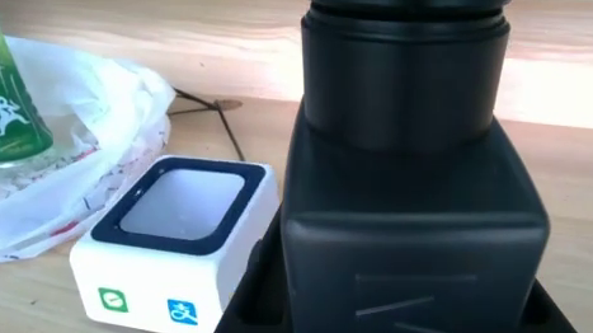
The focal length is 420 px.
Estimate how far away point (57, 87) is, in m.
0.48
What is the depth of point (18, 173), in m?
0.44
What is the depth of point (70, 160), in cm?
46.8
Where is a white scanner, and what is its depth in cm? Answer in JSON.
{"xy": [173, 262], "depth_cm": 23.2}
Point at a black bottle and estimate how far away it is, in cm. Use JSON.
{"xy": [408, 253], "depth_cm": 5.7}
